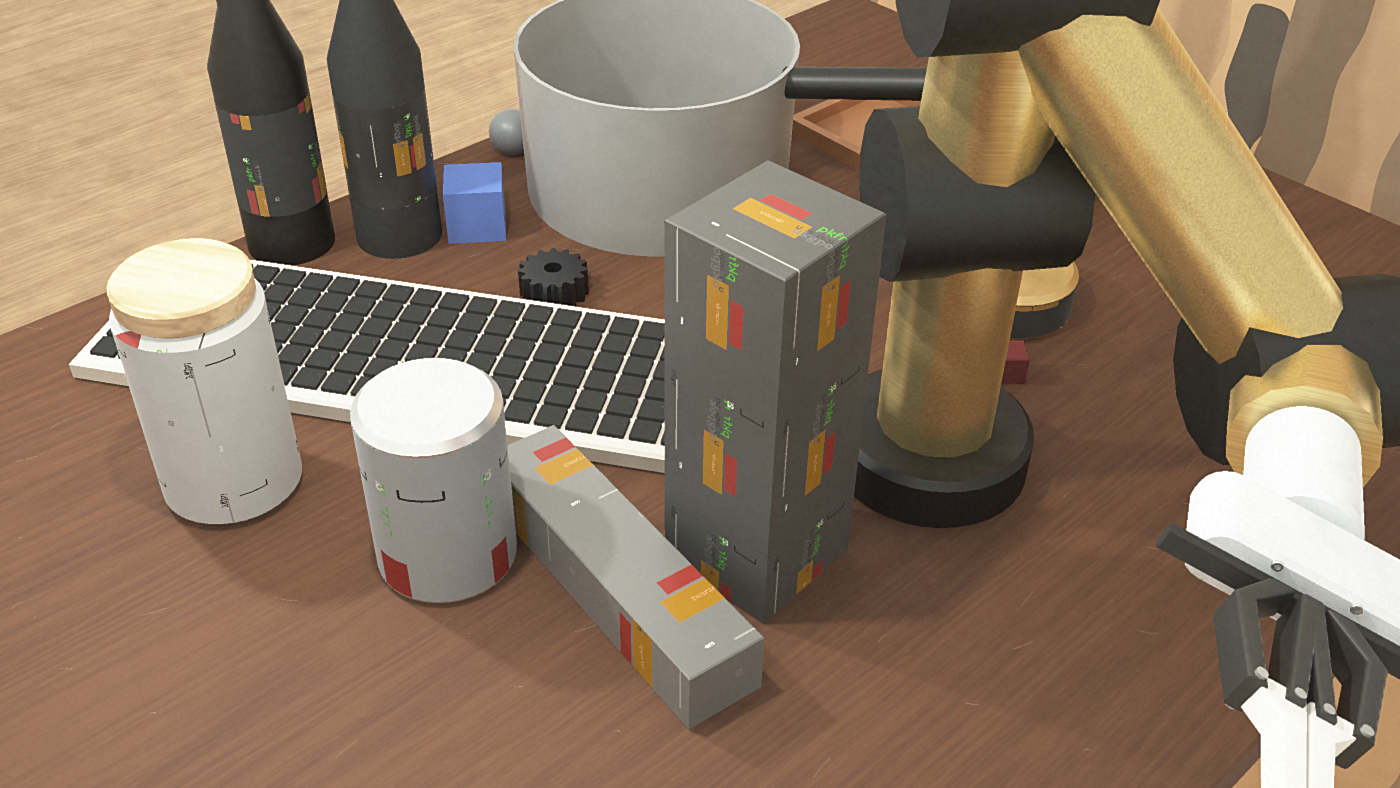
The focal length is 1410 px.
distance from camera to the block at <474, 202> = 975 mm.
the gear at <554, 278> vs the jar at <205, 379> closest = The jar.
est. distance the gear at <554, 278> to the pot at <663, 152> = 110 mm.
